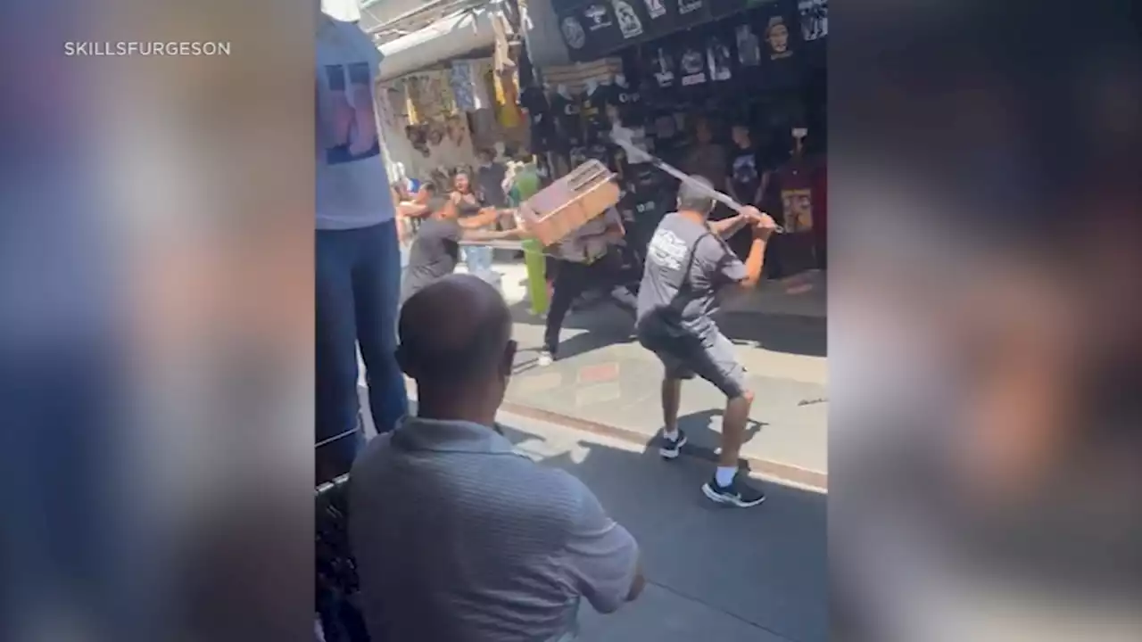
Checking: how far is the person standing in doorway located at column 351, row 249 from my camera right now?
3.45 meters

